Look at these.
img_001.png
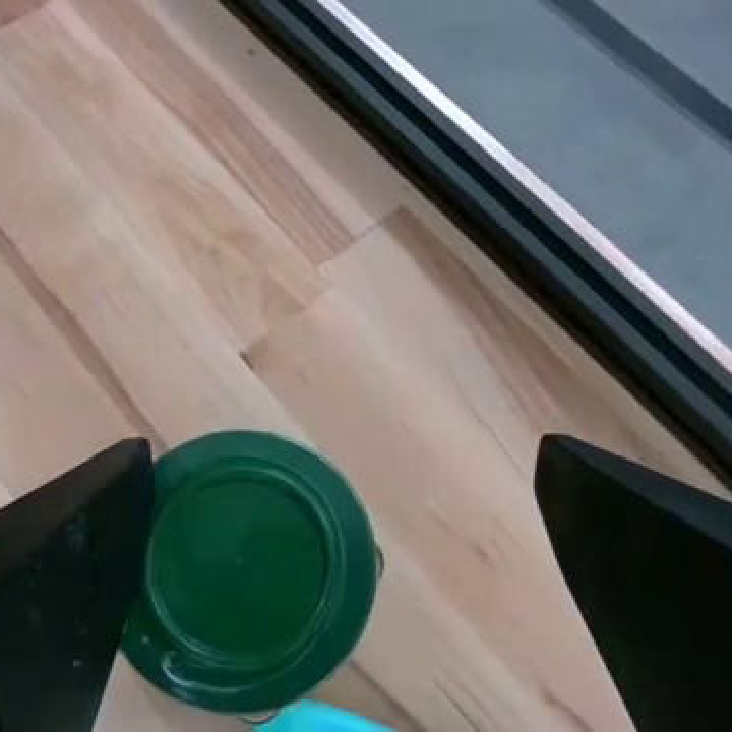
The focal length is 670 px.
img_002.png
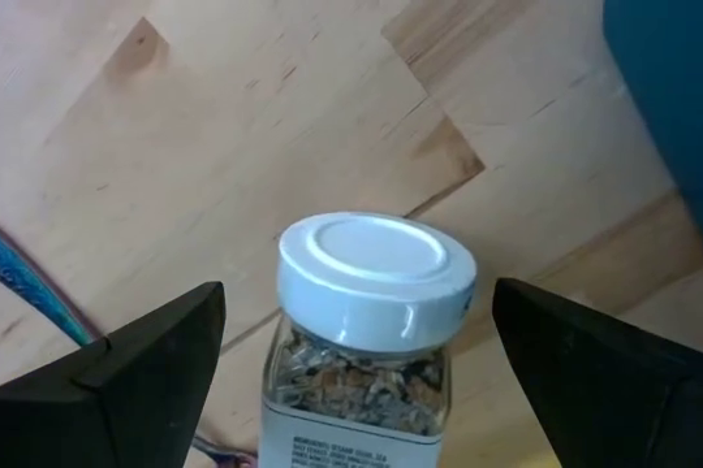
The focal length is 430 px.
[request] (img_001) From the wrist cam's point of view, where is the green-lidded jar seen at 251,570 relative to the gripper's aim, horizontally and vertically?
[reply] Adjust 1.8 cm to the left and 1.2 cm down.
